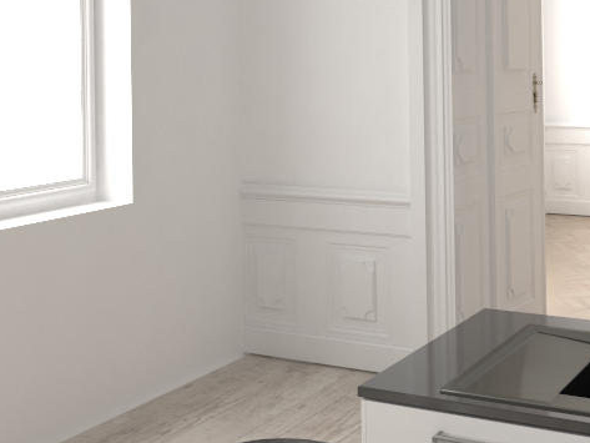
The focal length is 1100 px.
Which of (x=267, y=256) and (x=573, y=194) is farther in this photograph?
(x=573, y=194)

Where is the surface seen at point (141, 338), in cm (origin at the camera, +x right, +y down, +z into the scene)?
(-64, 48, 467)

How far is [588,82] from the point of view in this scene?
967 centimetres

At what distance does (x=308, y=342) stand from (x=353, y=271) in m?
0.42

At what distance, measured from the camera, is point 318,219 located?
5.14 metres

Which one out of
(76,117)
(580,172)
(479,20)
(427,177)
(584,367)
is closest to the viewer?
(584,367)

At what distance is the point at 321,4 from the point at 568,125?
17.2 ft

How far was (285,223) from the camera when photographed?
5223mm

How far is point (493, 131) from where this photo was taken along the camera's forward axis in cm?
532

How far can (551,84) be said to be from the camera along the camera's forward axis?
9.82 metres

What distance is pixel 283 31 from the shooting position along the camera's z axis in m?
5.12

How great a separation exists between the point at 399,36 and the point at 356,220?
85 centimetres

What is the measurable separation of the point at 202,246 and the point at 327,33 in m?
1.12

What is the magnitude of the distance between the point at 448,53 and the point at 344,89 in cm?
52

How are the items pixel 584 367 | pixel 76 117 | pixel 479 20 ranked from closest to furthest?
pixel 584 367 < pixel 76 117 < pixel 479 20

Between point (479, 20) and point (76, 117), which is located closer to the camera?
point (76, 117)

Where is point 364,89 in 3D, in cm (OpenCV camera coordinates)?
(32, -59, 496)

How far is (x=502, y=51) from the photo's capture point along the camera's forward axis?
538cm

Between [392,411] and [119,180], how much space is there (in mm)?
2912

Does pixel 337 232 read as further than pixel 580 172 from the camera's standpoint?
No

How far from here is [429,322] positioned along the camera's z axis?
4.95m

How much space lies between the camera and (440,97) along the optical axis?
4.78m

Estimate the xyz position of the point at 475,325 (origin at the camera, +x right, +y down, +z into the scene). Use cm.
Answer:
(35, 20, 225)
